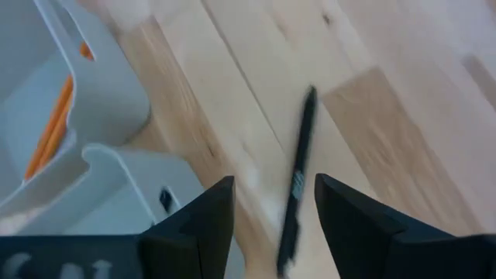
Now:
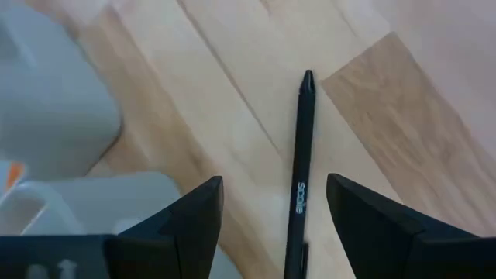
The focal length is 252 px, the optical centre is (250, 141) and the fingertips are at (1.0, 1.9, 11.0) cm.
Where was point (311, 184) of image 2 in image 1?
[307, 174]
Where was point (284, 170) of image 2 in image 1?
[285, 162]
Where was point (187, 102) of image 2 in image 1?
[210, 100]
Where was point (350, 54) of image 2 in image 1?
[344, 76]
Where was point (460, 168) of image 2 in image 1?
[419, 170]
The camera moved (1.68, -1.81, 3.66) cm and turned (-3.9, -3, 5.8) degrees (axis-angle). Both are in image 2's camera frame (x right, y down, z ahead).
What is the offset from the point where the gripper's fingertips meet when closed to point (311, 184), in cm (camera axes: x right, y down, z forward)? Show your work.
Match in image 1: (307, 174)
Lens distortion: small
With the camera's turn undone = (307, 174) rotated by (3.9, 3, -5.8) degrees = (323, 150)
Shift in y = 150 - 184 = -34 px
Pixels from centre = 150 - 141 = 9 px
Depth = (focal length × move down - pixels from centre × move ahead) / shift = (252 × (-1.81) - 9 × 3.66) / (-34) = (-456.12 - 32.94) / (-34) = -489.06 / (-34) = 14.4 cm
Right of the camera = (x - centre x) × depth / focal length = (311 - 250) × 14.4 / 252 = 3.5 cm
Down from the camera = (y - centre y) × depth / focal length = (184 - 141) × 14.4 / 252 = 2.5 cm
Offset = (right, down, depth) - fingertips = (3.5, 2.5, 14.4) - (1.0, 1.9, 11.0) = (2.5, 0.6, 3.4) cm
Is that point where the fingertips would close? no
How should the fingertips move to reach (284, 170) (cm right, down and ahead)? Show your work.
Match in image 1: (285, 162)
Lens distortion: small
With the camera's turn undone = (285, 162) rotated by (3.9, 3, -5.8) degrees = (300, 141)
Shift in y = 141 - 170 = -29 px
Pixels from centre = 141 - 141 = 0 px
Depth = (focal length × move down - pixels from centre × move ahead) / shift = (252 × (-1.81) - 0 × 3.66) / (-29) = (-456.12 - 0) / (-29) = -456.12 / (-29) = 15.7 cm
Right of the camera = (x - centre x) × depth / focal length = (284 - 250) × 15.7 / 252 = 2.1 cm
Down from the camera = (y - centre y) × depth / focal length = (170 - 141) × 15.7 / 252 = 1.8 cm
Offset = (right, down, depth) - fingertips = (2.1, 1.8, 15.7) - (1.0, 1.9, 11.0) = (1.1, -0.1, 4.7) cm
Is that point where the fingertips would close? no
